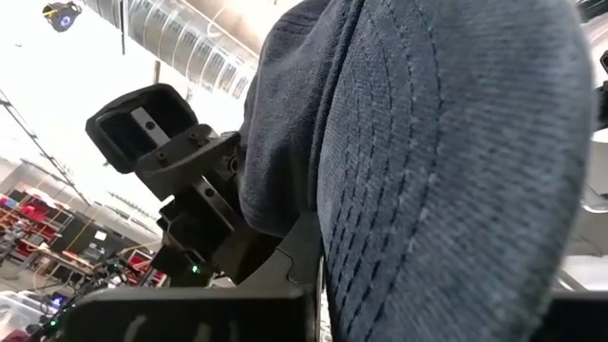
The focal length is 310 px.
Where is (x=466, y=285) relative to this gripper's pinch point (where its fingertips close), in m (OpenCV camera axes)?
(0.014, -0.002, -0.064)

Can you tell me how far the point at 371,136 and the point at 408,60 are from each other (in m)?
0.02

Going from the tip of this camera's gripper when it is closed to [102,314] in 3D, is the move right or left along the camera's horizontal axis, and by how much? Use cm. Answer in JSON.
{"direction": "left", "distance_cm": 3.4}

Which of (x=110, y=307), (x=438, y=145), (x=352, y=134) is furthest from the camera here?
(x=352, y=134)

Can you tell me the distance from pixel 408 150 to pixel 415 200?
0.01m

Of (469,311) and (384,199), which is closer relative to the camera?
(469,311)

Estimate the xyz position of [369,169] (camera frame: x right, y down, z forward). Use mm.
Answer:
(15, -1, 71)

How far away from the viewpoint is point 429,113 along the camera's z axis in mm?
58

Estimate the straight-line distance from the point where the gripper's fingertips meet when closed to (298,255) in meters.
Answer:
0.04

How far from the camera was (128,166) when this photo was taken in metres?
0.21

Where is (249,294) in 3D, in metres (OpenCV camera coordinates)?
(-0.006, 0.014, 0.035)

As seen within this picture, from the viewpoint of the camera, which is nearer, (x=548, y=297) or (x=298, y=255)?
(x=548, y=297)

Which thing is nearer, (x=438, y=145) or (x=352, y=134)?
(x=438, y=145)

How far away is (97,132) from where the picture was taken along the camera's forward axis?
206 mm

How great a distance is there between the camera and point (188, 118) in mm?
237

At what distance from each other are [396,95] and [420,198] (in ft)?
0.08

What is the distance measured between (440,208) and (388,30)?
0.142 ft

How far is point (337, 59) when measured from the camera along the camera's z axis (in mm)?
92

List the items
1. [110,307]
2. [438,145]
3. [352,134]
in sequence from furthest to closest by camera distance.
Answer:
1. [352,134]
2. [438,145]
3. [110,307]

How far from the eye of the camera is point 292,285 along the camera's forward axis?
5.9 centimetres

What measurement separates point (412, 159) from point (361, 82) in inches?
1.12

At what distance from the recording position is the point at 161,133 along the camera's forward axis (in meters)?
0.22

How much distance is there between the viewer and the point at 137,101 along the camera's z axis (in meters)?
0.22

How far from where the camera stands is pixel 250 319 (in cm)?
3.5

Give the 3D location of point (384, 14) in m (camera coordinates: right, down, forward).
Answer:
(0.019, -0.038, 0.073)
